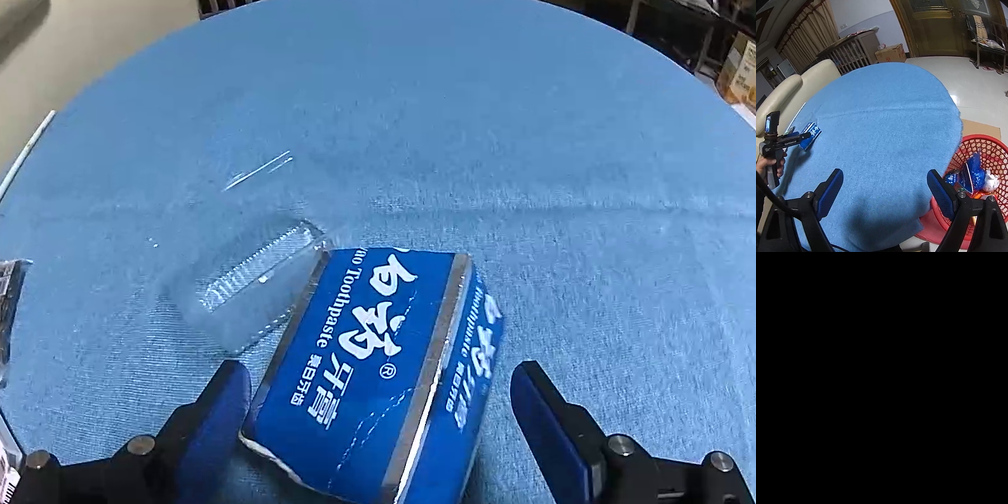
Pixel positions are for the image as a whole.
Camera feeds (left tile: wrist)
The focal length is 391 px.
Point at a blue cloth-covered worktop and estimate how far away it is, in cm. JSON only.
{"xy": [506, 145], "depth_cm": 22.4}
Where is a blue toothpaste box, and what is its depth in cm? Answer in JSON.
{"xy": [372, 386], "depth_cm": 11.0}
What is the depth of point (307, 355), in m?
0.117
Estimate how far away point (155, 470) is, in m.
0.063
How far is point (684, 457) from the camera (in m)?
0.115
